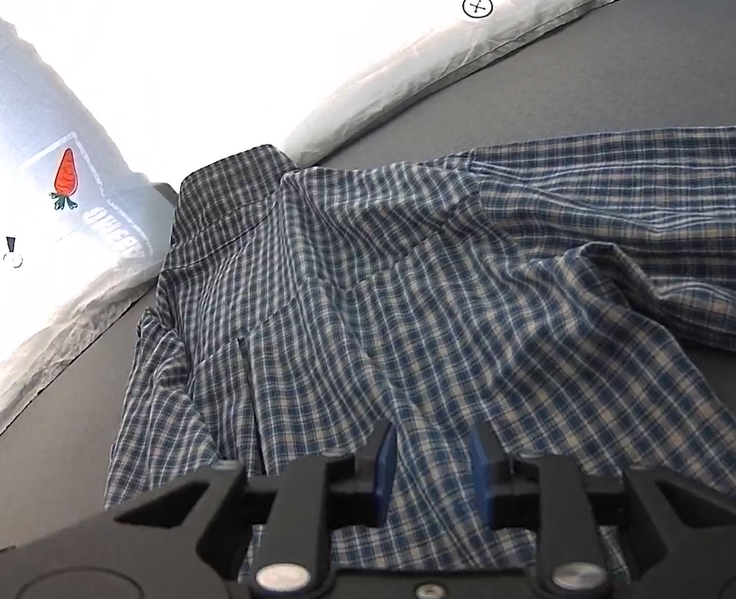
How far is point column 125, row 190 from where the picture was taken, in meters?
About 0.474 m
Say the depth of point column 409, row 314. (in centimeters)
About 28.6 cm
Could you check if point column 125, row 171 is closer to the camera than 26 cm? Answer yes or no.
No
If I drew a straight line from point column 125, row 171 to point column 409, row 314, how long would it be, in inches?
About 13.8 in
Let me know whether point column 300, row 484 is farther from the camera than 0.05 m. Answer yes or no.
Yes
